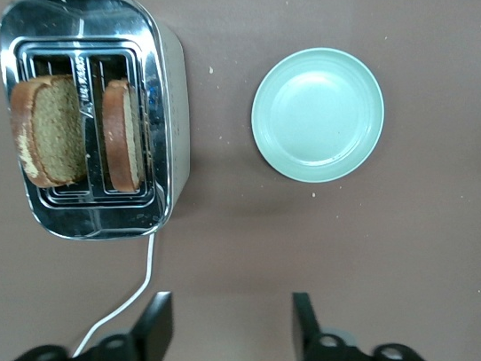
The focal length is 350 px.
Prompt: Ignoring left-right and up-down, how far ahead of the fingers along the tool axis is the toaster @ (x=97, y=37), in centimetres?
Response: approx. 16.8 cm

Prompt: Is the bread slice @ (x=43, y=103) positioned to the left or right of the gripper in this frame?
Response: left

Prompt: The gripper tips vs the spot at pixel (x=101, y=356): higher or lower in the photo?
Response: higher

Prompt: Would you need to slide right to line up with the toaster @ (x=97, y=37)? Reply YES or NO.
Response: NO

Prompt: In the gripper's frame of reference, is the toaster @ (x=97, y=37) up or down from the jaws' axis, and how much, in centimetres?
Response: up by 17.9 cm

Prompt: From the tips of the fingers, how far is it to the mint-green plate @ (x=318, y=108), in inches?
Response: approx. 16.2 in

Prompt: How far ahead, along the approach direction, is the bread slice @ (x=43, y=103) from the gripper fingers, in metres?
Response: approx. 0.153 m

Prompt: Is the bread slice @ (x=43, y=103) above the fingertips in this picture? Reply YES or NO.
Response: YES

